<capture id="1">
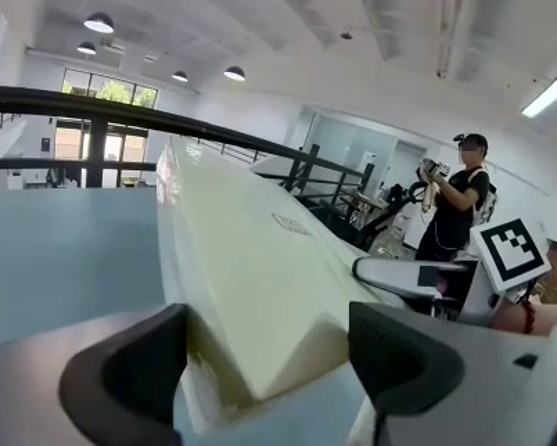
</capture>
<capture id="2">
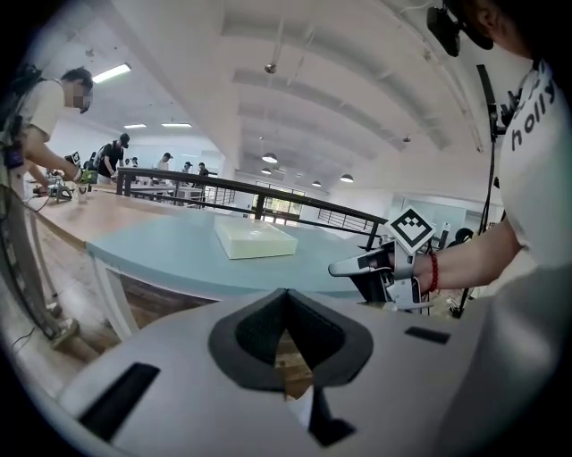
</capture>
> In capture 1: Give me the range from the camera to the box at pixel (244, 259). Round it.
0.1 m.
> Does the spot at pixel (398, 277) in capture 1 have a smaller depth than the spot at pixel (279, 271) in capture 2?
Yep.
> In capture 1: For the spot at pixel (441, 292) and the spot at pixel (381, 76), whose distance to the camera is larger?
The spot at pixel (381, 76).
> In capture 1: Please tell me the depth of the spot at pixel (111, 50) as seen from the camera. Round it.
3.2 m.
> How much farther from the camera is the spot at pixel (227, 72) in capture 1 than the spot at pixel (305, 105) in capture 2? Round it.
1.1 m.
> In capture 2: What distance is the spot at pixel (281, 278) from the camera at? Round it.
0.3 m.
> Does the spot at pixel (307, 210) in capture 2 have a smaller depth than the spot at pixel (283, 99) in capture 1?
Nope.
